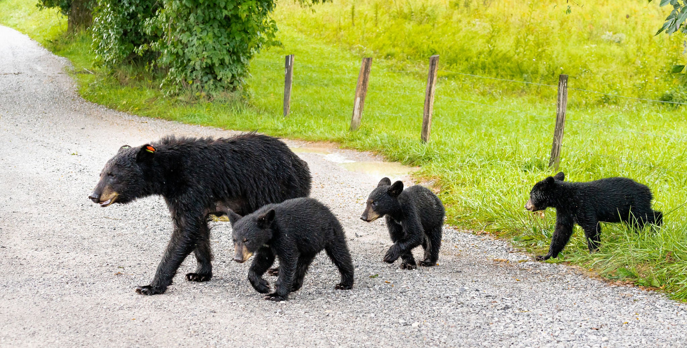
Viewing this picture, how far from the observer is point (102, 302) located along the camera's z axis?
943cm

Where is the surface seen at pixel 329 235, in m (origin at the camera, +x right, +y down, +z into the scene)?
(-0.12, 0.52, 9.95)

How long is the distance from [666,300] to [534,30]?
36.2m

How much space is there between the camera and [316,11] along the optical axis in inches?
2221

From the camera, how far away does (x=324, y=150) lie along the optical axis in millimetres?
23375

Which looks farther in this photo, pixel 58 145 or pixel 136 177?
pixel 58 145

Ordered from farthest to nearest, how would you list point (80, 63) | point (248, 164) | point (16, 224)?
point (80, 63) → point (16, 224) → point (248, 164)

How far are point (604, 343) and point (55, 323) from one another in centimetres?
395

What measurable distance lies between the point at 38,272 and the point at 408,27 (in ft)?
126

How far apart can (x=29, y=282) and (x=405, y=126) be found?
18.5 meters

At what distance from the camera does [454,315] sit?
916 centimetres

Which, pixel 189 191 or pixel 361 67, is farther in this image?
pixel 361 67

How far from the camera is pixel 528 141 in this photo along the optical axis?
71.1 ft

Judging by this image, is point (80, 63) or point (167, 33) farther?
point (80, 63)

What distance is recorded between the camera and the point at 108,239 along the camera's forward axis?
1296 cm

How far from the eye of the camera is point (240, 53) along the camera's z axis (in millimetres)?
30062

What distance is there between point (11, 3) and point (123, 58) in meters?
47.4

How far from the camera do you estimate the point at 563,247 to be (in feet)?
38.5

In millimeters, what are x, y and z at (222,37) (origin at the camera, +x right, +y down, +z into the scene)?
(-2973, -3356, 28953)

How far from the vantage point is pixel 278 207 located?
388 inches

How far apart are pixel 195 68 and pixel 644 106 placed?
13.7m

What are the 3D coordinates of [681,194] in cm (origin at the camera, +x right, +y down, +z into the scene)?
(421, 26, 1470)

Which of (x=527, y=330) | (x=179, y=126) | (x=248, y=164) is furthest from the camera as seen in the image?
(x=179, y=126)
